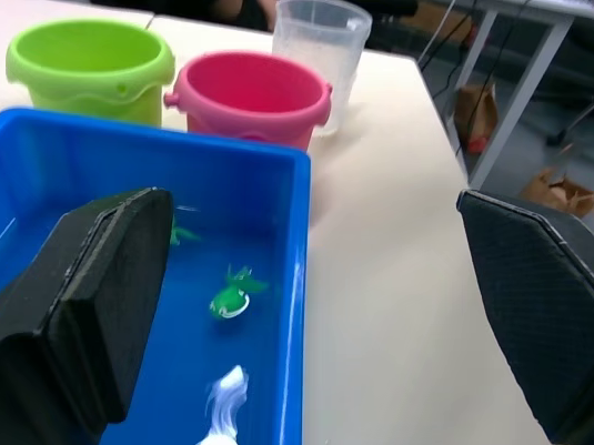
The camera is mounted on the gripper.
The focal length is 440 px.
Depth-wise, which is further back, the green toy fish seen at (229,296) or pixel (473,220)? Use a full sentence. Between the green toy fish seen at (229,296) and pixel (473,220), the greater distance from the camera belongs to the green toy fish seen at (229,296).
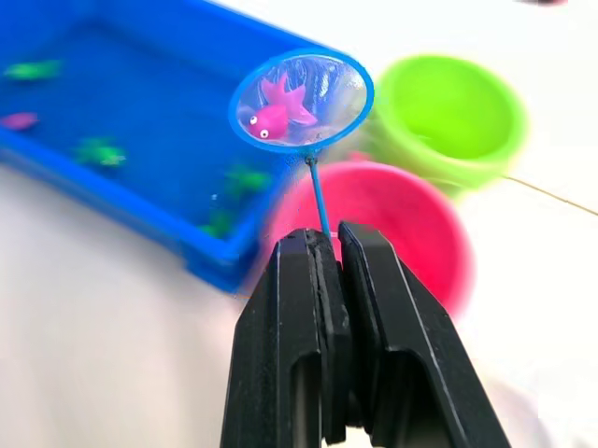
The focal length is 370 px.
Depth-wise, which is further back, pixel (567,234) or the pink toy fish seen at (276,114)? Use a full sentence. Between pixel (567,234) and the pink toy fish seen at (276,114), the greater distance from the camera belongs to pixel (567,234).
